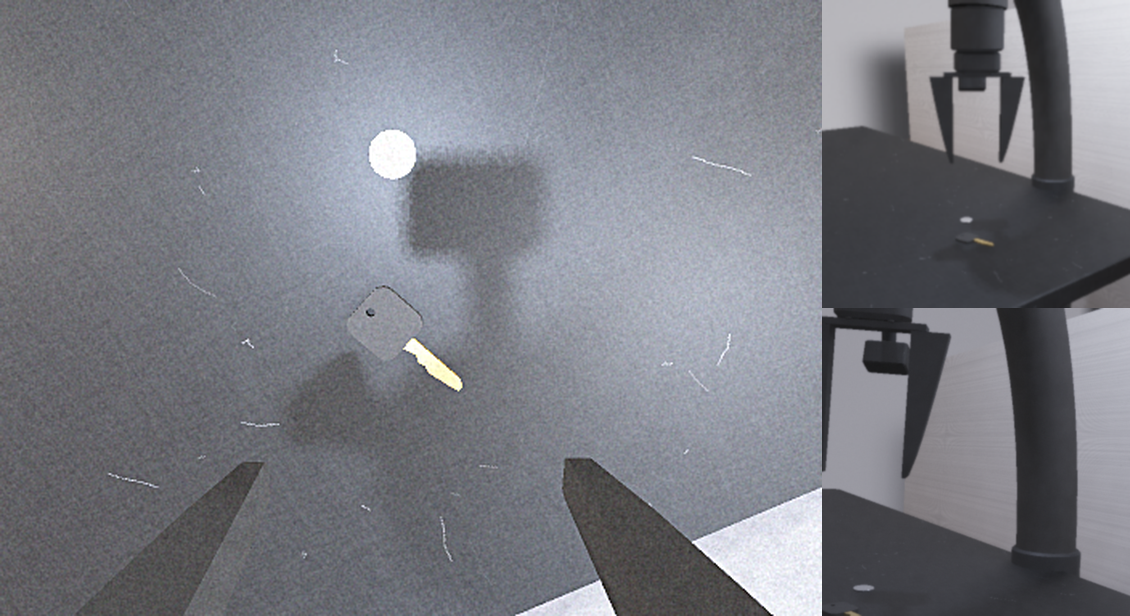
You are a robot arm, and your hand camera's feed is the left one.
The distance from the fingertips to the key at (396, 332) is 11 centimetres.
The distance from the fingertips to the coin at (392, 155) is 14 centimetres.
